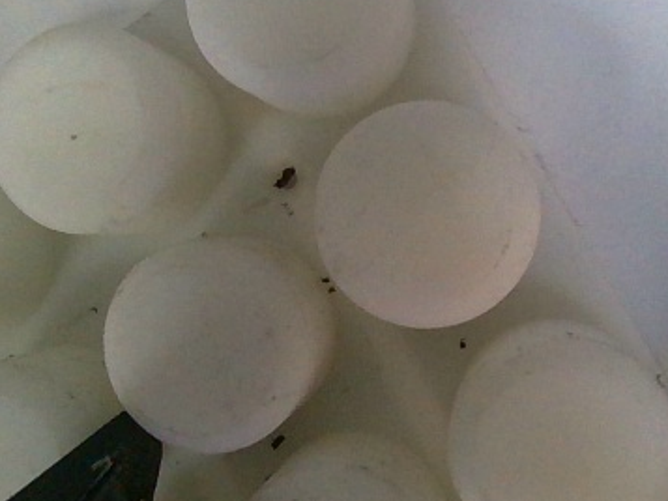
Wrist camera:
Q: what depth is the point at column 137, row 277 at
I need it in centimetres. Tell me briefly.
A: I'd estimate 9.6 centimeters.
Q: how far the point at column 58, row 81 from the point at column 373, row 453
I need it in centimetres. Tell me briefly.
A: Estimated: 6.2 centimeters.
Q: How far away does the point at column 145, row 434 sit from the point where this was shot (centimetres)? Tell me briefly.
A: That's 9.6 centimeters.
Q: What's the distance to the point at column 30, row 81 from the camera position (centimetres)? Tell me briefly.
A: Depth: 9.6 centimeters.
